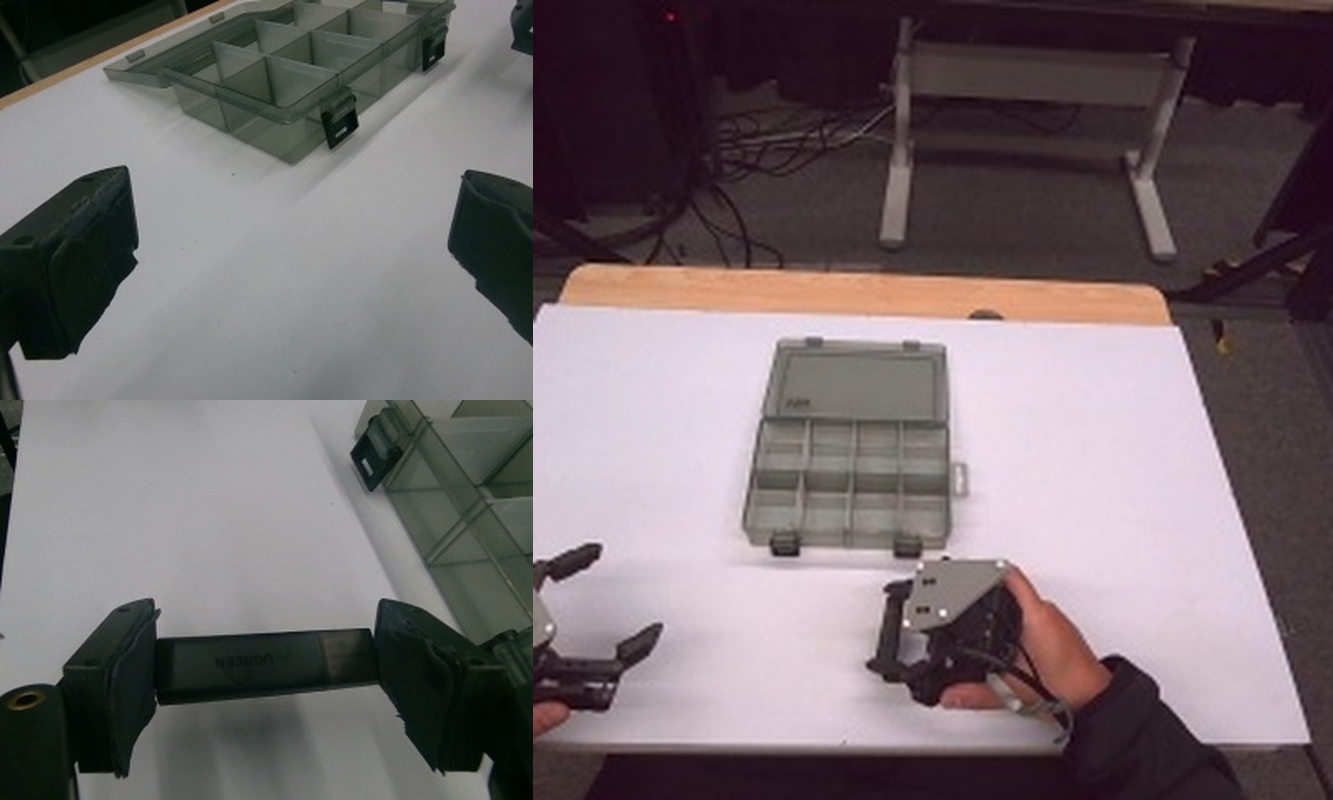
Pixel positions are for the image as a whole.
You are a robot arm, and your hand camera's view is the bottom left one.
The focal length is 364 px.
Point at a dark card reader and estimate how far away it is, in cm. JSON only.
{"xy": [262, 665], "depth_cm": 8.4}
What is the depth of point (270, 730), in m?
0.125
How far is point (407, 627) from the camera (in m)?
0.078
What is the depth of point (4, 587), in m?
0.139
